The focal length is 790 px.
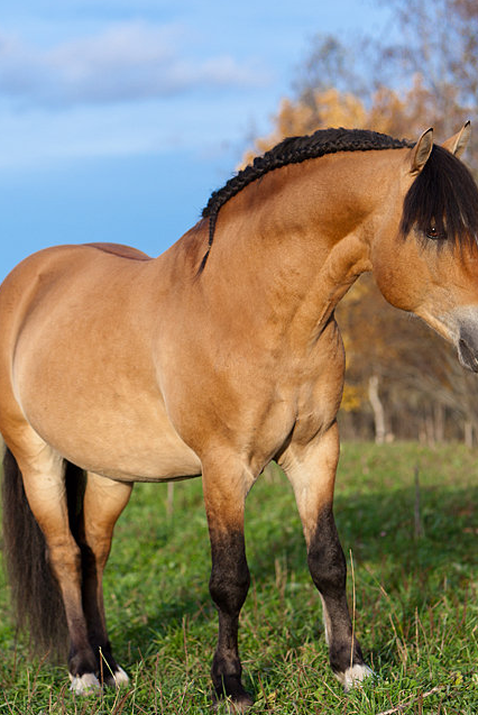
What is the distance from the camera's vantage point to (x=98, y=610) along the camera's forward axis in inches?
190

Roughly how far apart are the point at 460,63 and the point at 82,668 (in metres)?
19.4

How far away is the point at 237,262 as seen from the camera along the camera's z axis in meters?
3.66

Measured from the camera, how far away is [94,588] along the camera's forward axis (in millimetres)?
4893

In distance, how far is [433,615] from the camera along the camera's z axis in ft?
14.6

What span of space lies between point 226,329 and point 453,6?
1964cm

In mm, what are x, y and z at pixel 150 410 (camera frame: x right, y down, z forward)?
(-449, 270, 4050)

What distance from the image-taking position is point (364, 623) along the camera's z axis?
176 inches

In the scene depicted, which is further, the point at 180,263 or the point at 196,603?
the point at 196,603

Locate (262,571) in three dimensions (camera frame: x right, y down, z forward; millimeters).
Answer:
(176, 1638, 5993)

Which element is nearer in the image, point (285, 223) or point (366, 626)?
point (285, 223)

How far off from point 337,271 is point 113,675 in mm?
2540

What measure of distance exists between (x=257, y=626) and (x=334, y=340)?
75.7 inches

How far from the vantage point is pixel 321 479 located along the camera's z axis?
3844mm

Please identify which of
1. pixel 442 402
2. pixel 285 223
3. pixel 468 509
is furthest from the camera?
pixel 442 402

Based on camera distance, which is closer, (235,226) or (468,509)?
(235,226)

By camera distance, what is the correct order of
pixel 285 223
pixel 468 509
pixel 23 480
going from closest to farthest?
1. pixel 285 223
2. pixel 23 480
3. pixel 468 509

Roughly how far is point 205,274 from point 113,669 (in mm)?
2325

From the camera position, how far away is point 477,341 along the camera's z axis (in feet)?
10.0

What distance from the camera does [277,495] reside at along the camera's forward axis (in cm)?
861

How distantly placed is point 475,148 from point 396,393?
26.7 ft

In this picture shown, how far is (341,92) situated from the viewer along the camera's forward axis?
27.1 metres

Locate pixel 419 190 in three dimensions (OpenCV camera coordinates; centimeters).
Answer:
(70, -65, 309)
